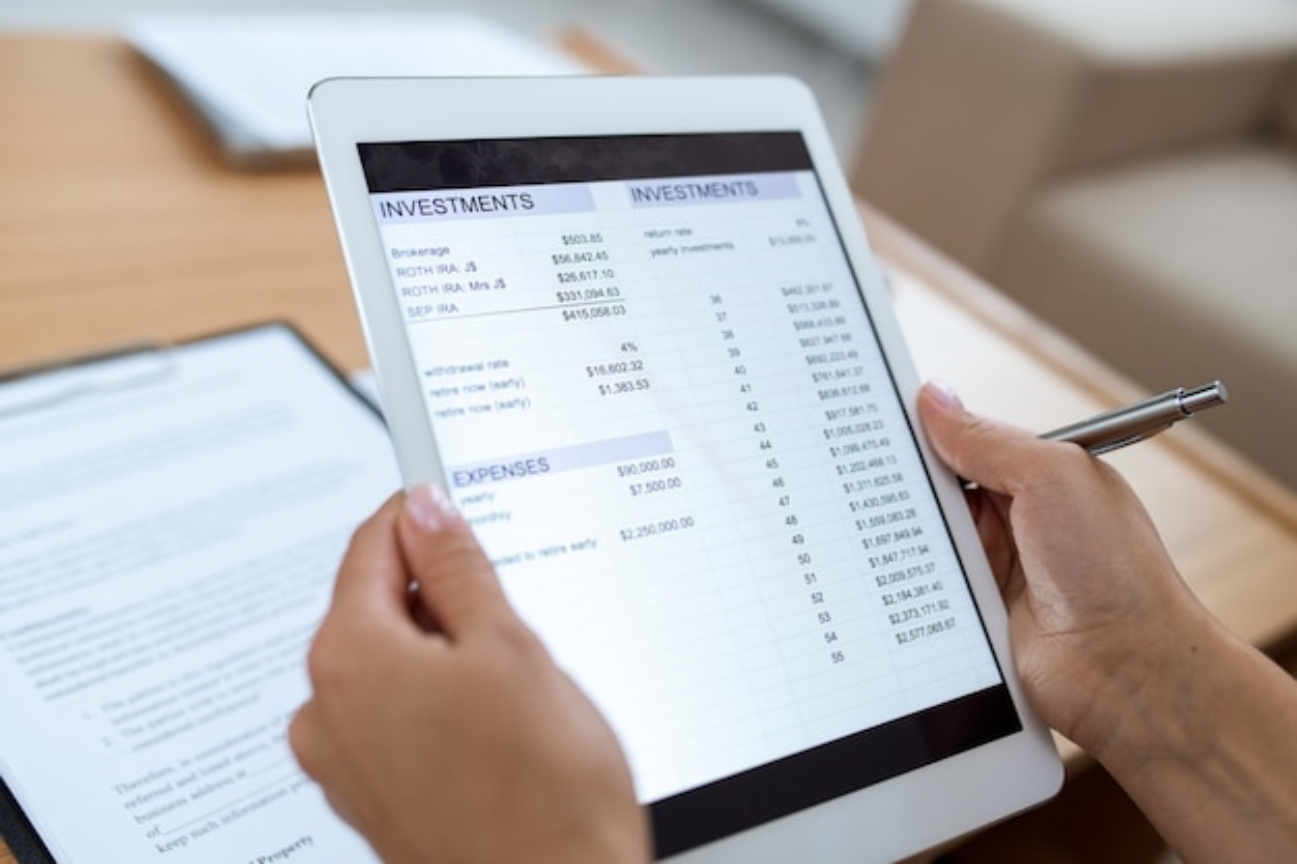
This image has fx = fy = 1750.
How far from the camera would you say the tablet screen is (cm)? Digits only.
42.8
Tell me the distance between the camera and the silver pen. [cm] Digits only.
45.9
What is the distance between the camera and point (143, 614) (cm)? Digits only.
46.5
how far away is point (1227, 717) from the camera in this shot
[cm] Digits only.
46.8
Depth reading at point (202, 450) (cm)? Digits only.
51.9
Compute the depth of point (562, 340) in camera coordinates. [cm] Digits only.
42.2
